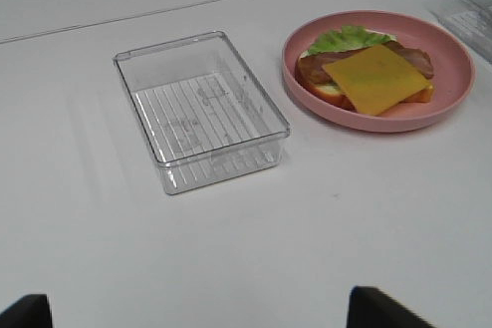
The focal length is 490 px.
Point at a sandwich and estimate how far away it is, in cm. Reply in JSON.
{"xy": [356, 68], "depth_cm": 54.7}
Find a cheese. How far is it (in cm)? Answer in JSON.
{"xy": [375, 78], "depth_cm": 54.0}
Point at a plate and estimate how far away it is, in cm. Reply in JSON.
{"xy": [451, 60], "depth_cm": 57.1}
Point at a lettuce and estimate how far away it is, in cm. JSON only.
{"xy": [352, 37], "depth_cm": 59.7}
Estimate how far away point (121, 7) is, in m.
0.718
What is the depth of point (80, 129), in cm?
54.4
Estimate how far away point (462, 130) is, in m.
0.523
